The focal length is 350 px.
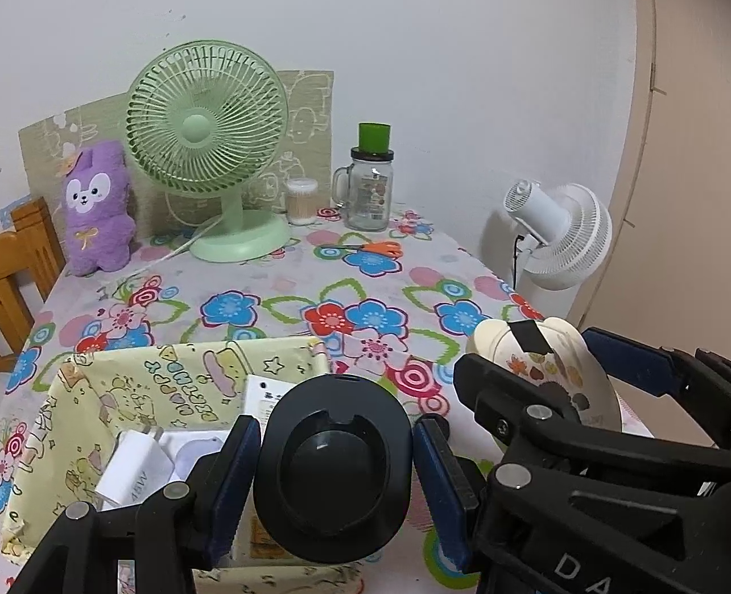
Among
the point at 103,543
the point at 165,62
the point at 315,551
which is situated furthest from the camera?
the point at 165,62

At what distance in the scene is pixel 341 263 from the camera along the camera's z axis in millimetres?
507

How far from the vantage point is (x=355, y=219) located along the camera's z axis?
1.976 feet

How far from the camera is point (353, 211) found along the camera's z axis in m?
0.60

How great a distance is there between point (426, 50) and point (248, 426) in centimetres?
75.6

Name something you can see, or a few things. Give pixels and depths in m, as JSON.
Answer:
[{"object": "yellow cartoon-print fabric box", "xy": [103, 392], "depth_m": 0.205}, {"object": "white charger", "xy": [137, 474], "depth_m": 0.171}]

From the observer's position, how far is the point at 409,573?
18.0 cm

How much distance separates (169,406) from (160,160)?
0.31 meters

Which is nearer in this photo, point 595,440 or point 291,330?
point 595,440

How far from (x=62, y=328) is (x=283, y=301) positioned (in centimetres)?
32.1

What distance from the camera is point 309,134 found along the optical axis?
0.61m

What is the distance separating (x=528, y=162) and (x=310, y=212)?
635 mm

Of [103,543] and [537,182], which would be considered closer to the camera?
[103,543]

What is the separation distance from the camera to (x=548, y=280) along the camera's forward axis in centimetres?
76.9

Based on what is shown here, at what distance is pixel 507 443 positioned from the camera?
0.09 m

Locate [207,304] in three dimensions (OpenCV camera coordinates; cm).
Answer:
(-19.7, 0.7, 40.8)

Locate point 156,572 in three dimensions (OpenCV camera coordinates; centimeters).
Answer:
(-3.8, 5.1, 4.1)

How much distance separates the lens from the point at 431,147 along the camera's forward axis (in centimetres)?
72.3
